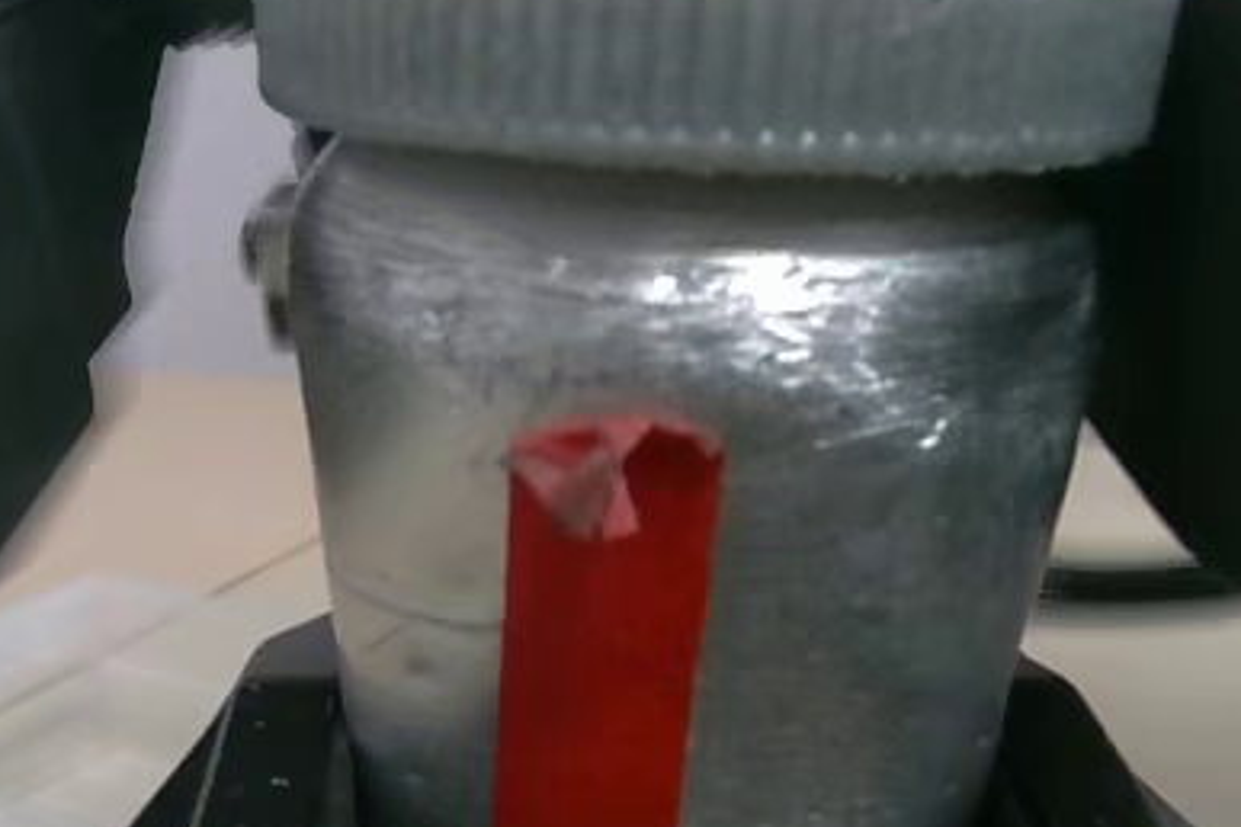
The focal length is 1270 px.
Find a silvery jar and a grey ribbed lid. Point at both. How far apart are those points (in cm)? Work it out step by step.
Silvery jar: pixel (697, 764), depth ≈ 6.2 cm
Grey ribbed lid: pixel (723, 43), depth ≈ 5.3 cm
Gap across the image ≈ 3.2 cm
Depth gap = 6.2 - 5.3 = 0.9 cm
Total distance = √(gap across the image² + depth gap²) = √(3.2² + 0.9²) = 3.3 cm
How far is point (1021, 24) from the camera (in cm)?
5.3
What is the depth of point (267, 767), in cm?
7.2
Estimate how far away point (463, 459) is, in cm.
6.2
